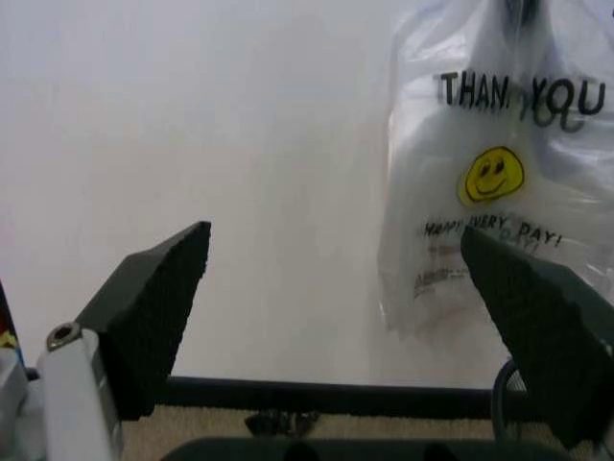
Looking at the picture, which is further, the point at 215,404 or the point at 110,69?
the point at 215,404

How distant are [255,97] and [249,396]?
394mm

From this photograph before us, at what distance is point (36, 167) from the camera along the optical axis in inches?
18.35

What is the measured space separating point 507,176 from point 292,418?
46.3cm

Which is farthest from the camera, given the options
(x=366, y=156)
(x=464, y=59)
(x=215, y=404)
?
(x=215, y=404)

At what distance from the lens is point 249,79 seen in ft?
1.419

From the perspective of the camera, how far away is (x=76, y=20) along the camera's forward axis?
412 mm

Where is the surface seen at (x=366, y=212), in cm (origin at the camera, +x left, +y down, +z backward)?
(-9.6, -2.4, -48.4)

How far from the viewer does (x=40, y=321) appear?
1.779ft

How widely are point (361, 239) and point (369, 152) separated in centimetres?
10.4

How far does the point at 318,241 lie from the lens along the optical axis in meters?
0.497

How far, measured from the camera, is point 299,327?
21.25 inches

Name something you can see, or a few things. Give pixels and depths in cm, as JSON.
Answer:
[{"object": "baseboard", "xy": [318, 396], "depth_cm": 57.4}, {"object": "bag", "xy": [494, 191], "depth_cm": 43.8}, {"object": "wall", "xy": [192, 124], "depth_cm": 44.9}]

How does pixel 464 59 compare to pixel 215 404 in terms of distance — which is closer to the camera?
pixel 464 59

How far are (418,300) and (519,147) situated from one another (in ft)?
0.685

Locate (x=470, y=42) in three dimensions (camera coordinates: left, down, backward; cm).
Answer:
(-19.8, -17.1, -37.0)

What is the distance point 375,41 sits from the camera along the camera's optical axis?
419 mm

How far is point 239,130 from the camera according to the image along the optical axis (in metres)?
0.451
